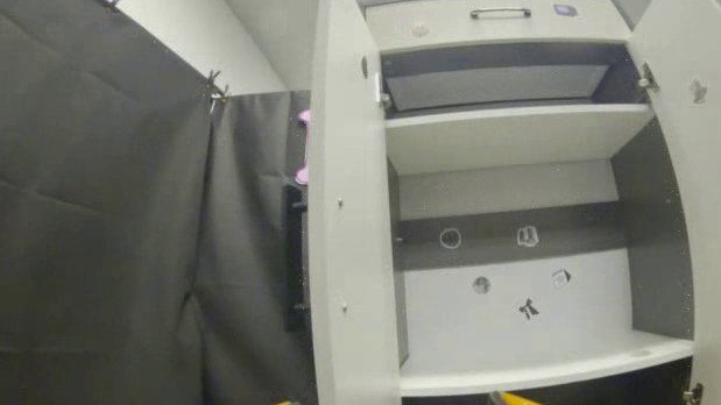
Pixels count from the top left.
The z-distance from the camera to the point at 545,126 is 59.6 centimeters.
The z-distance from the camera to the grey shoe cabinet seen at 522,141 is 66.6 centimeters.
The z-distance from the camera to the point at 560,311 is 66.4 centimeters.
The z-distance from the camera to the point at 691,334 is 38.0 centimeters.
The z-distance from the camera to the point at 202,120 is 144.5 centimeters.
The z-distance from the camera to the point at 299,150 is 143.2 centimeters.
